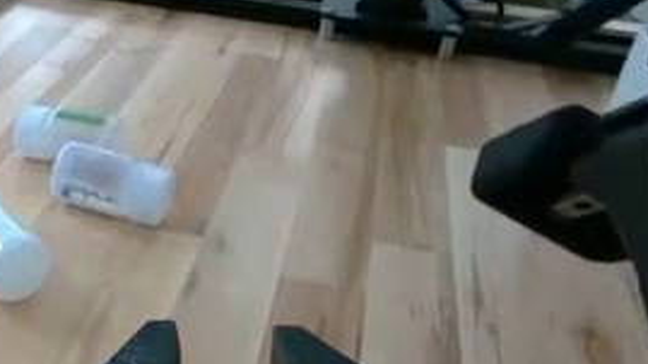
Work out how far point <502, 92> is from the camera's viewpoint.
~0.706 m.
Work out how far point <579, 302> is from the camera's viewpoint.
~0.441 m.
Work out how far point <639, 104> is from the camera's viewpoint.
~0.241 m.
Work out how far point <292, 191> is from the camera's viewpoint.
~0.495 m.
Work out how far point <415, 3> is from the camera's viewpoint.
~0.777 m.
Work out how far point <535, 362> is from the camera's viewpoint.
~0.388 m.
How far is point <39, 42> from where the picture was taken?
~0.664 m.
How far apart are point <415, 3> and point <502, 92> in real space, point to point?
~0.134 m.
